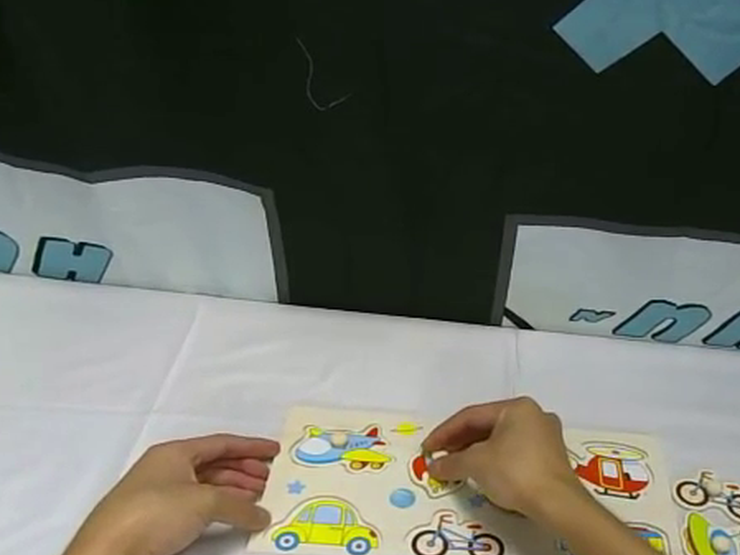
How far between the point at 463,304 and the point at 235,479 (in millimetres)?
262

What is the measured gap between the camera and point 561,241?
2.132 ft

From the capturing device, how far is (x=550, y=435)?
51.7cm

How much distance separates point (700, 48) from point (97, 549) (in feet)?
1.630

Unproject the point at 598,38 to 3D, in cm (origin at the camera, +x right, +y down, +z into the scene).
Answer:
(15.2, -17.7, 52.3)

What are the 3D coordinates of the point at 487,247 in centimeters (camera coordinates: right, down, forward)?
(9.9, -2.8, 65.9)

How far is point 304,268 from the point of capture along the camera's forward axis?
28.20 inches

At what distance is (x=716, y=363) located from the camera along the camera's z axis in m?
0.704

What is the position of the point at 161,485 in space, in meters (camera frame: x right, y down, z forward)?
(-0.122, 0.139, 0.494)

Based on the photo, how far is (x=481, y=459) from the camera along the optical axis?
512 millimetres

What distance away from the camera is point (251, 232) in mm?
698

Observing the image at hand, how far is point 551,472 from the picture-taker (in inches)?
19.02

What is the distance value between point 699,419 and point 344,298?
33.3cm

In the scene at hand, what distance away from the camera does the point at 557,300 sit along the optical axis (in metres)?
0.703

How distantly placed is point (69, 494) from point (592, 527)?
0.356 meters

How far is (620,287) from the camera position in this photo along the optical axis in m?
0.683
